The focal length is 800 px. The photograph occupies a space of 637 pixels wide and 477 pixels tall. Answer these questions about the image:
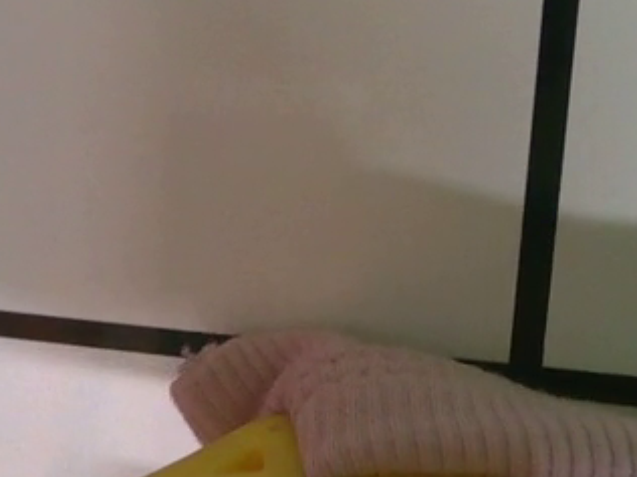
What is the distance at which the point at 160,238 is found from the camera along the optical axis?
0.102m

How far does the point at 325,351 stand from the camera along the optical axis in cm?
9.8

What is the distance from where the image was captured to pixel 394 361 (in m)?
0.093

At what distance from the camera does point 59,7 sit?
9.6cm

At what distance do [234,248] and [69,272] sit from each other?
0.076 feet

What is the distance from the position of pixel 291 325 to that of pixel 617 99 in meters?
0.048

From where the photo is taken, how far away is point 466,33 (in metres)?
0.090

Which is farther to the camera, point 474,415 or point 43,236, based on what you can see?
point 43,236

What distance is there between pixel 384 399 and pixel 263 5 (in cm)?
4.7

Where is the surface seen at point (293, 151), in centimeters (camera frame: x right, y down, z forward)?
(-0.3, -1.1, 9.6)

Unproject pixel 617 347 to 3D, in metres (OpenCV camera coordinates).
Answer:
(0.036, 0.013, 0.097)

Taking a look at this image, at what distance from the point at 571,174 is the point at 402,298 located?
0.025 meters

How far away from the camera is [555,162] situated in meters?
0.092

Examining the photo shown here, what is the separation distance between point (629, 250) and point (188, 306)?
0.055m

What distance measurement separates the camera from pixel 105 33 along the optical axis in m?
0.096

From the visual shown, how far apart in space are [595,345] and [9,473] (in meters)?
0.083

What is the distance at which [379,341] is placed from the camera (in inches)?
3.99

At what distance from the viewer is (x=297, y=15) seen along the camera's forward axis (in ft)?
0.301

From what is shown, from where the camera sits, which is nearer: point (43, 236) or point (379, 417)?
point (379, 417)

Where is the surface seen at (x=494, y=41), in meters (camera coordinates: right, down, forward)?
(0.020, -0.022, 0.089)
